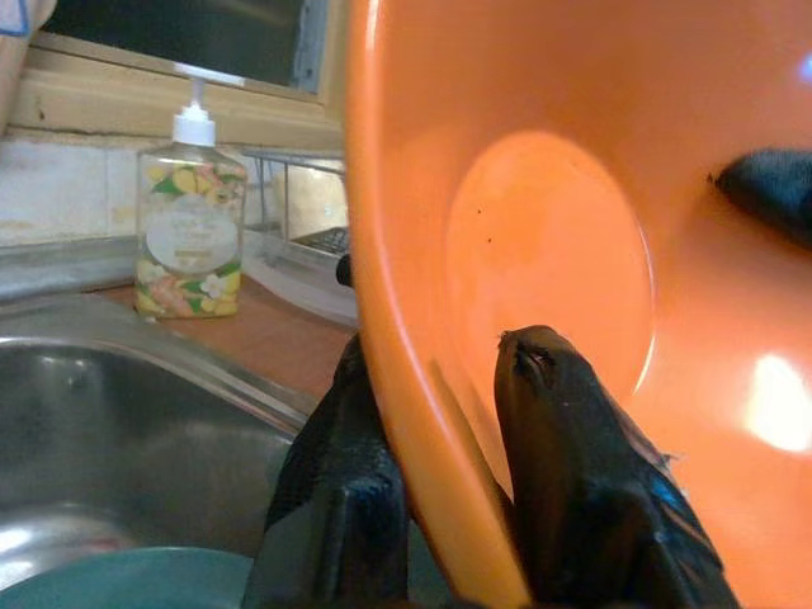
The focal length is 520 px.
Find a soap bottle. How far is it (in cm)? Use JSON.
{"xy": [189, 222], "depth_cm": 37.1}
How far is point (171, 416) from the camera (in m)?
0.322
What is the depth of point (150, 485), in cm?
33.6
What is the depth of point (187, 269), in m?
0.381
